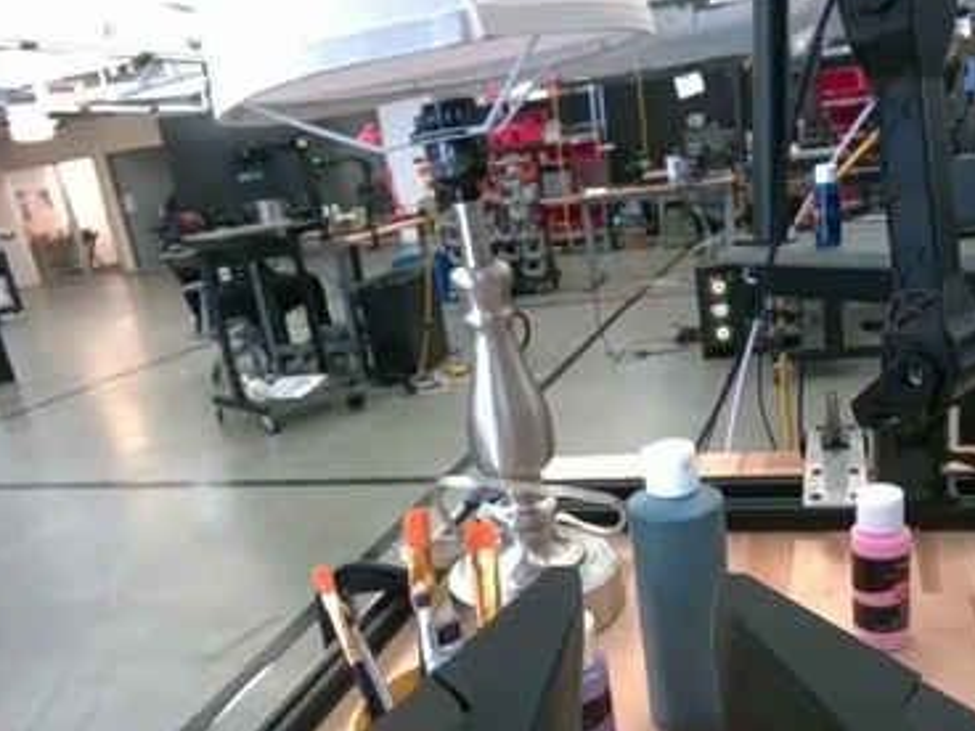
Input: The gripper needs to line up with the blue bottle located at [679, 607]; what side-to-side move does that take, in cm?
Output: 4.5 centimeters right
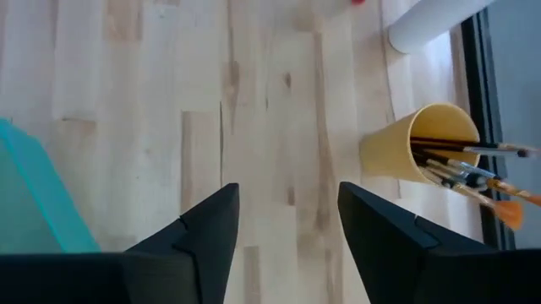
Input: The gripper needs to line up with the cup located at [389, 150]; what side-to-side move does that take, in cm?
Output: 11.4 centimeters right
